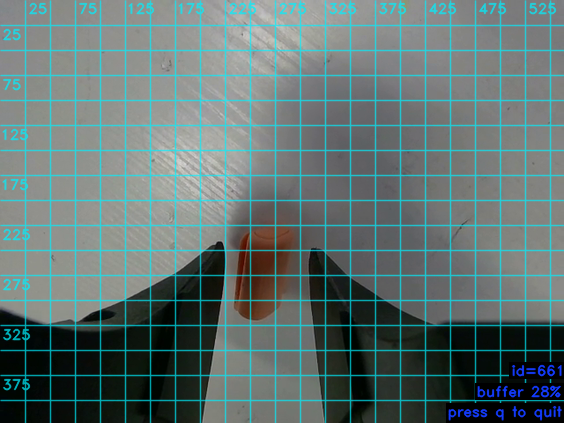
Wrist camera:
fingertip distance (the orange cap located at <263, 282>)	1.2 cm
